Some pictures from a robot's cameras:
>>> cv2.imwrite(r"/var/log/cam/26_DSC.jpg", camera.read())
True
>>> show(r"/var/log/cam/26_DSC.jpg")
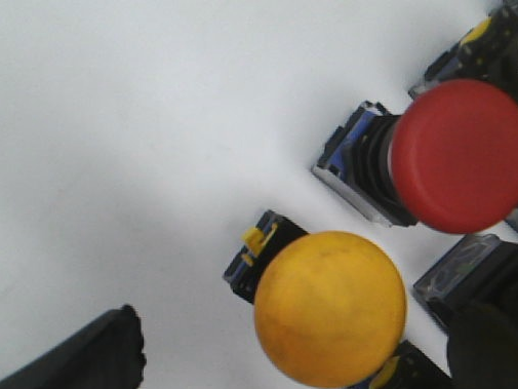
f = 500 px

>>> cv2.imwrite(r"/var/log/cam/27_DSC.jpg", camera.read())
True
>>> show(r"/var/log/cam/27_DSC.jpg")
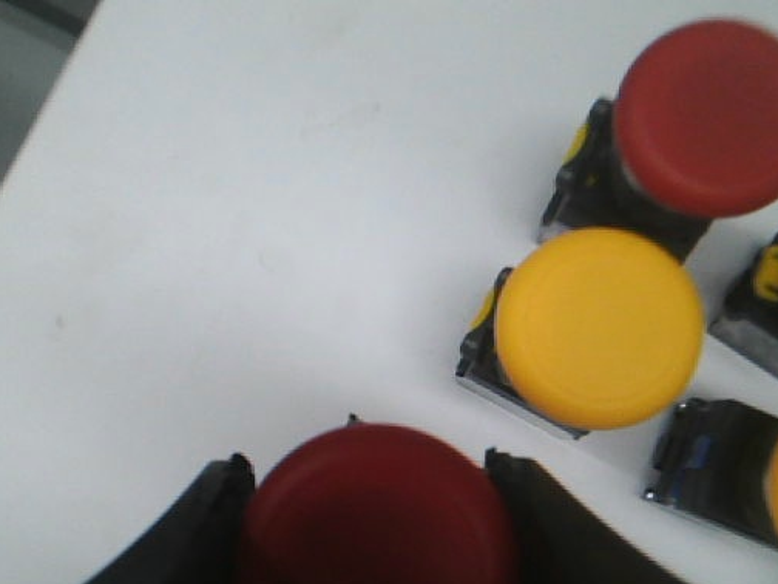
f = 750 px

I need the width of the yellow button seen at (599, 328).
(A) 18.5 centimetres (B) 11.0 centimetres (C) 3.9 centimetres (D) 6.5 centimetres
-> C
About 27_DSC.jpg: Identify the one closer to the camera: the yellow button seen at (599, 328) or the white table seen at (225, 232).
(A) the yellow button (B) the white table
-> A
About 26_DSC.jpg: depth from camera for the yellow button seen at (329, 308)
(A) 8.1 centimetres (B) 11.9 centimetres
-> B
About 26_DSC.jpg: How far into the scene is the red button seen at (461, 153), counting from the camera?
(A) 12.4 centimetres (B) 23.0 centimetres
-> A
